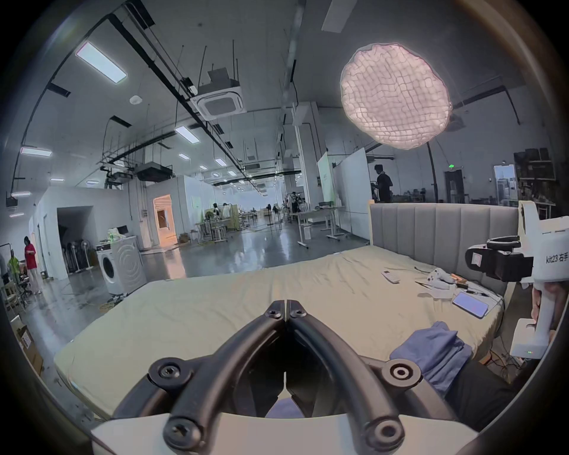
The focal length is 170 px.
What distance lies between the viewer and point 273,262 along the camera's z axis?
2.92 metres

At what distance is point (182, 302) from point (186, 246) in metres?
5.50

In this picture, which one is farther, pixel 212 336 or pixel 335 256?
pixel 335 256

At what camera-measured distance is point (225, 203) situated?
23.082ft

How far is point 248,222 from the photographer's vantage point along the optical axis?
7040 mm

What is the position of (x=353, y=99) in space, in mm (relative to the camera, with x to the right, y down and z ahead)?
(531, -1000, 994)

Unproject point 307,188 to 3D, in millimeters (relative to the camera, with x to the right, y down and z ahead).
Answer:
(827, -1491, 6141)

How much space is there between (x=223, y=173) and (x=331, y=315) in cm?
792.8

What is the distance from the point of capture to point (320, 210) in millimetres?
3530

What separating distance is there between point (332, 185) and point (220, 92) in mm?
3303

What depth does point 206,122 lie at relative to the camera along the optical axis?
4.12 meters

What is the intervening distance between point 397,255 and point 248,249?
3.53 metres

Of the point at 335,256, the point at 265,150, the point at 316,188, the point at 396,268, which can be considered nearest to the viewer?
the point at 396,268

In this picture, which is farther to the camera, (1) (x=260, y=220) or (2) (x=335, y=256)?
(1) (x=260, y=220)

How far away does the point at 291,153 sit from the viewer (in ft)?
23.75

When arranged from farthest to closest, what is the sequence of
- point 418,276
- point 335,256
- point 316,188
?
1. point 316,188
2. point 335,256
3. point 418,276

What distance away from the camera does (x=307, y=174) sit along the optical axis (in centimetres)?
608.0

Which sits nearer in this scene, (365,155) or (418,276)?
(418,276)

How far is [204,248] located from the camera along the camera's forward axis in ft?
15.69

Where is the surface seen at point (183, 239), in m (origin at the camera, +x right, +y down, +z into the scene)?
(-4.137, 0.458, 6.109)

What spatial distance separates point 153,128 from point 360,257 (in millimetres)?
7686

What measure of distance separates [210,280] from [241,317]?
1.874ft

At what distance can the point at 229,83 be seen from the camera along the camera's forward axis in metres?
2.34
